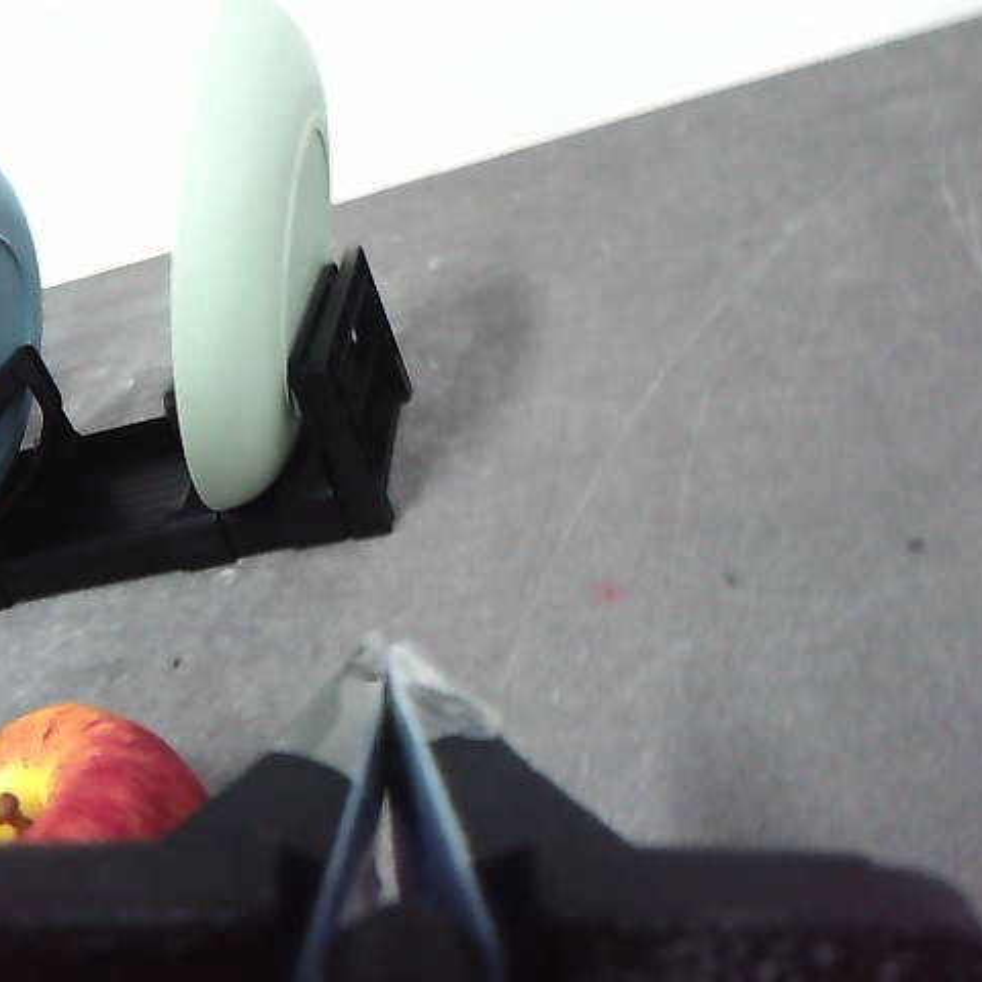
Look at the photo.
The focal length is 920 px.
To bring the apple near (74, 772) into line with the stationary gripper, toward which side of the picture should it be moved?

Right.

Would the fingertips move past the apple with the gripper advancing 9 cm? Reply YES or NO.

YES.

